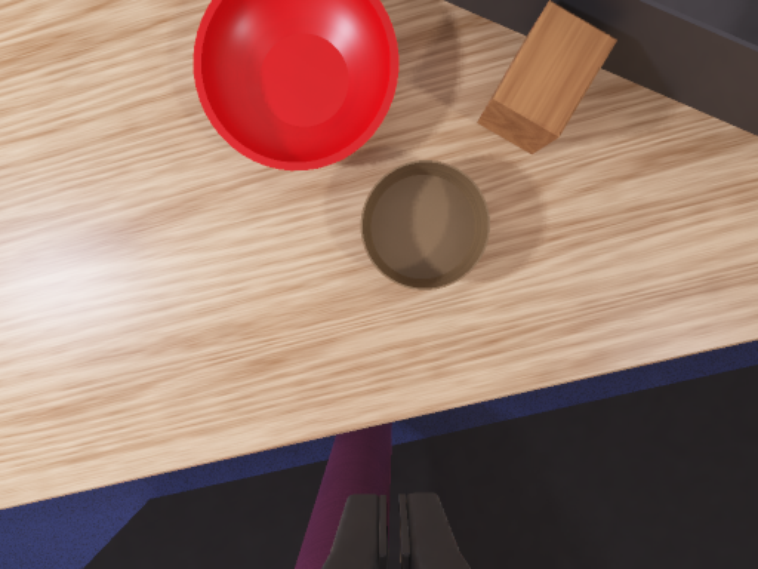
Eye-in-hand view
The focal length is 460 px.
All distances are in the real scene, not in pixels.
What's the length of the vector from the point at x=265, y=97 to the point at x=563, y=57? 0.162 m
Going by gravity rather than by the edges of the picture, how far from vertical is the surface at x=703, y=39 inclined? 0 deg
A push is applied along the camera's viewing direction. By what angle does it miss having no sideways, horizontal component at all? 6 deg
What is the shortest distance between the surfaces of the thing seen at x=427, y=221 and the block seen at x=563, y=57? 0.033 m
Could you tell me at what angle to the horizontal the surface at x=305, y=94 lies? 0 deg
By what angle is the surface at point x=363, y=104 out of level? 35 deg
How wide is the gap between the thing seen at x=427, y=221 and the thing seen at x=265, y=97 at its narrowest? 0.020 m
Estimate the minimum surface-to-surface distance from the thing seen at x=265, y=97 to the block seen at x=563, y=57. 0.049 m
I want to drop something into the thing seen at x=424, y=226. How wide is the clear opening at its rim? 0.068 m
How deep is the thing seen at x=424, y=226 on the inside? 0.023 m
